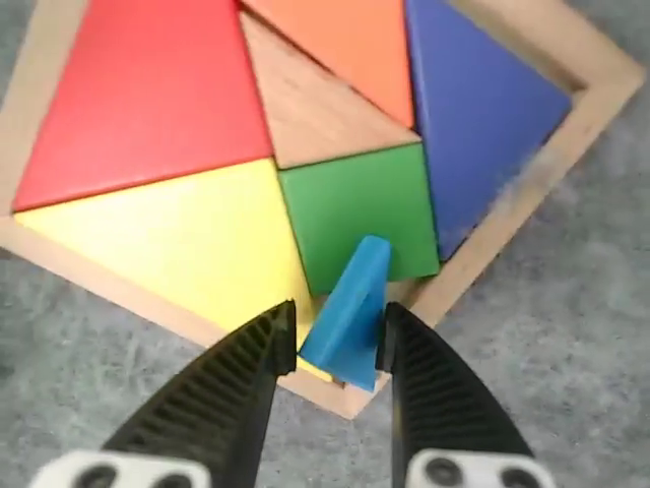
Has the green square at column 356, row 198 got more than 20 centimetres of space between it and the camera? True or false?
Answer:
false
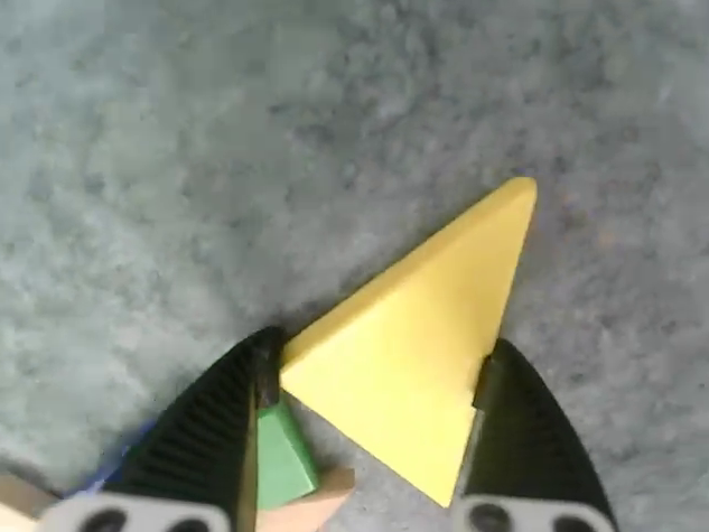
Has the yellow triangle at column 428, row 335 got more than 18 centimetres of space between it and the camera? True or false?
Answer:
false
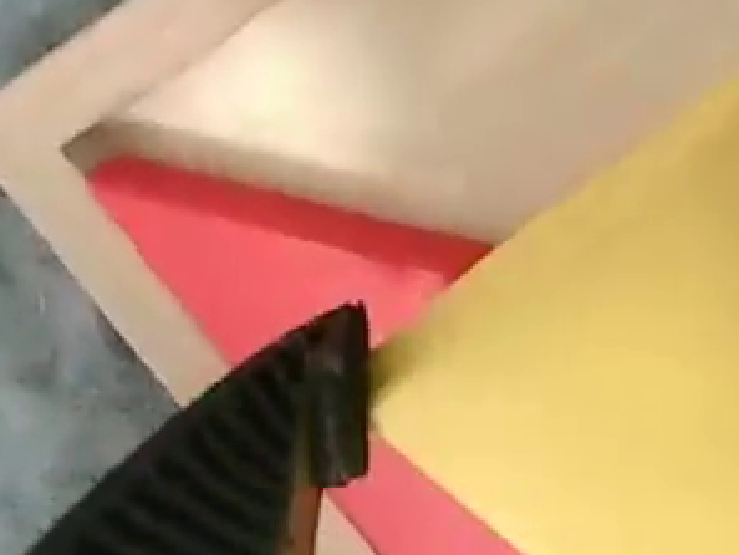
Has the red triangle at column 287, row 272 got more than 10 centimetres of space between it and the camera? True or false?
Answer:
true
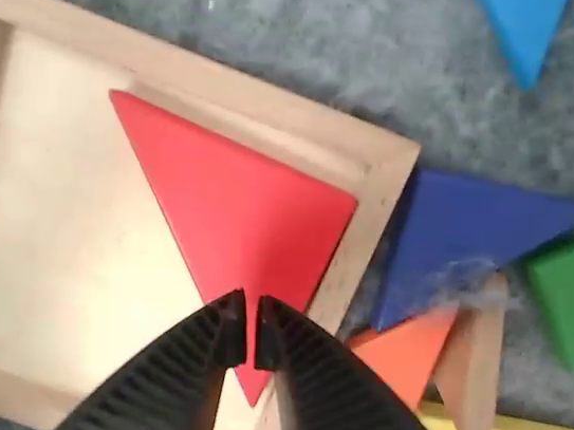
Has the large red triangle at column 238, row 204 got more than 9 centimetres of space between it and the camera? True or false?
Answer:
true
